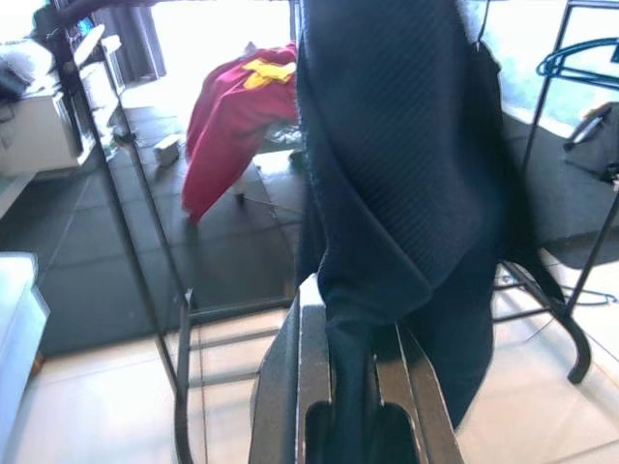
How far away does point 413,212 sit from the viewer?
6.8cm

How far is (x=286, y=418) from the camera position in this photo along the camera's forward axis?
65 mm

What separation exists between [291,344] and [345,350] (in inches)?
0.39

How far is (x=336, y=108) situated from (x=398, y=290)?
1.34 inches

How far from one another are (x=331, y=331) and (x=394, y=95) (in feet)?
0.140

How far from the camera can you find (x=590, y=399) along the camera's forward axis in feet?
3.315

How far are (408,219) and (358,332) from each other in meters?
0.022

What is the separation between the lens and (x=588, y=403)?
3.296 feet

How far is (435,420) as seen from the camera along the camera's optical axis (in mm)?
63

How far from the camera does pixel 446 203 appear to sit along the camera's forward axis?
7.0 cm

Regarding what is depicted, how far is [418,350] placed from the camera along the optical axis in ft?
0.239

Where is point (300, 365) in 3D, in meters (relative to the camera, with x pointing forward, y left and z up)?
(0.068, 0.002, -0.023)

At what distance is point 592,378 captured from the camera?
1064 millimetres

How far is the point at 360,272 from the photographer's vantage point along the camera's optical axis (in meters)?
0.071

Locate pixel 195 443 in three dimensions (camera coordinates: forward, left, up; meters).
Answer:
(0.874, 0.260, -0.473)

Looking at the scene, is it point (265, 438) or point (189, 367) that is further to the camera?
point (189, 367)

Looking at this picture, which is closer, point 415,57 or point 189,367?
point 415,57

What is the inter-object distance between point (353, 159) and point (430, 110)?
1.5 centimetres

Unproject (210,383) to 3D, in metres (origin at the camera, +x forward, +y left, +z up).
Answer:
(0.990, 0.258, -0.383)

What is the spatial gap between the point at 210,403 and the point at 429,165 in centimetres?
101.7

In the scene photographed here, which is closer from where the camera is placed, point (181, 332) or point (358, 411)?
point (358, 411)
